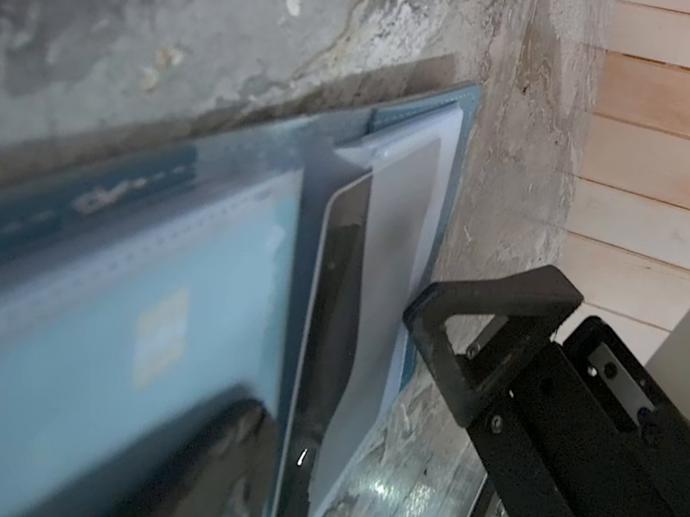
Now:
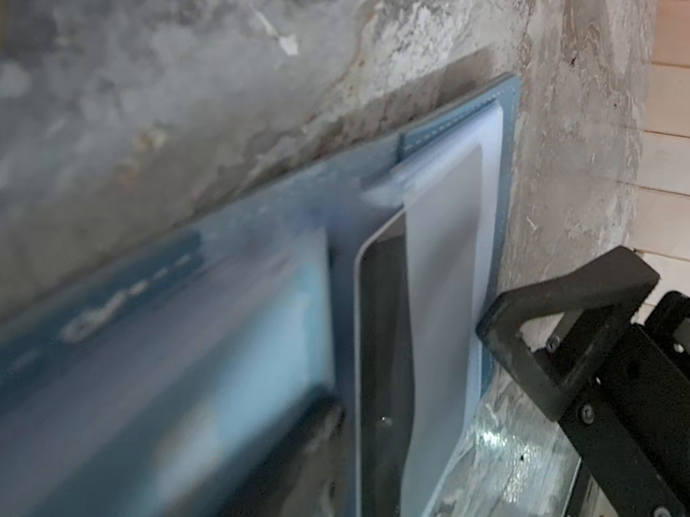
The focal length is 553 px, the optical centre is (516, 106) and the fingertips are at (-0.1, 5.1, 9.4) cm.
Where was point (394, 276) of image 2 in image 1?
[356, 226]
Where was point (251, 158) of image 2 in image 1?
[245, 97]
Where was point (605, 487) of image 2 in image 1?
[506, 498]
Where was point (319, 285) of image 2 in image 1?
[291, 223]
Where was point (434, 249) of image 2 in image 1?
[389, 221]
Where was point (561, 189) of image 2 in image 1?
[498, 209]
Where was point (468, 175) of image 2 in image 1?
[426, 162]
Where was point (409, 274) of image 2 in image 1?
[367, 234]
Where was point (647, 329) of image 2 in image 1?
[565, 349]
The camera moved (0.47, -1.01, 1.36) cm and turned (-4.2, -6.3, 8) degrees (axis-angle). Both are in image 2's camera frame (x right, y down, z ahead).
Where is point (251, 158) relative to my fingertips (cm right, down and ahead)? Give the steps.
Same point in image 1: (245, 97)
Lens distortion: small
With the camera's turn undone = (245, 97) rotated by (4.2, 6.3, -8) degrees = (315, 90)
Parallax in y = 90 - 158 = -68 px
Pixels from centre = 90 - 106 = -16 px
Depth = (focal length * move down - pixels from centre * move ahead) / parallax = (553 * (-1.01) - (-16) * 1.36) / (-68) = (-558.53 - (-21.76)) / (-68) = -536.77 / (-68) = 7.9 cm
Right of the camera = (x - centre x) * depth / focal length = (251 - 516) * 7.9 / 553 = -3.8 cm
Down from the camera = (y - centre y) * depth / focal length = (158 - 106) * 7.9 / 553 = 0.7 cm
From the fingertips = (right, down, depth) - fingertips = (-3.8, 0.7, 7.9) - (-0.1, 5.1, 9.4) = (-3.7, -4.4, -1.5) cm
Would closing now pinch that exact spot? no
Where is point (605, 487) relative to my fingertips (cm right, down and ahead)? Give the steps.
Same point in image 1: (506, 498)
Lens distortion: small
With the camera's turn undone = (506, 498) rotated by (4.2, 6.3, -8) degrees = (616, 437)
Parallax in y = 437 - 487 = -50 px
Pixels from centre = 437 - 106 = 331 px
Depth = (focal length * move down - pixels from centre * move ahead) / parallax = (553 * (-1.01) - 331 * 1.36) / (-50) = (-558.53 - 450.16) / (-50) = -1008.69 / (-50) = 20.2 cm
Right of the camera: about 3.3 cm
Down from the camera: about 13.0 cm
From the fingertips = (right, down, depth) - fingertips = (3.3, 13.0, 20.2) - (-0.1, 5.1, 9.4) = (3.4, 7.9, 10.8) cm
Would closing now pinch that exact spot? no
